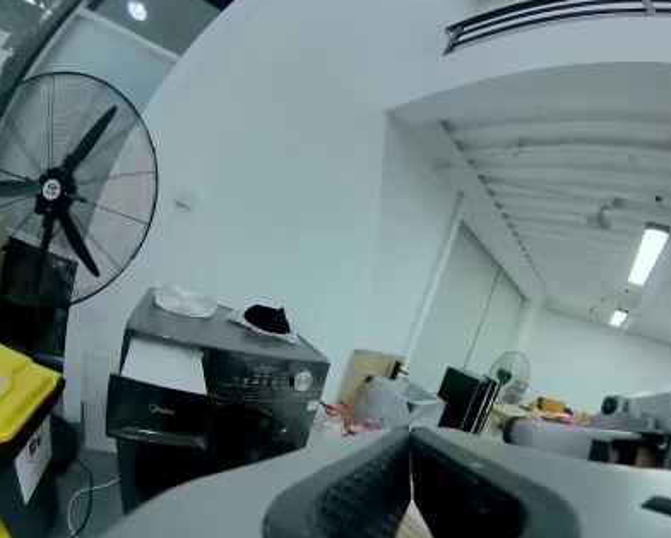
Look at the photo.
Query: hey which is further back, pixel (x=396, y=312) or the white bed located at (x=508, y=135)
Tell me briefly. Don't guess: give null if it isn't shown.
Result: null
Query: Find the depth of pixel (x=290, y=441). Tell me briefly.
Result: Estimated at 0.78m.
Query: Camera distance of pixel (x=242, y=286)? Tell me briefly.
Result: Depth: 1.44m.
